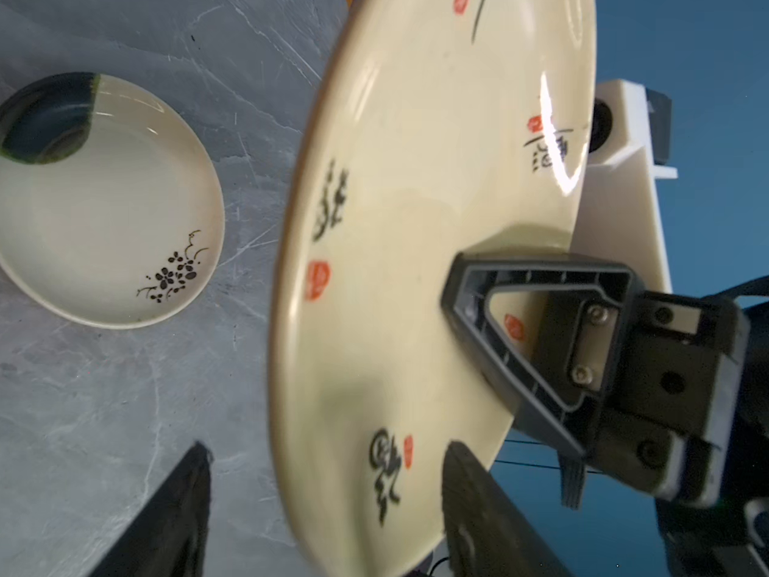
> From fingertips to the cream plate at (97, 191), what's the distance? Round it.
24 cm
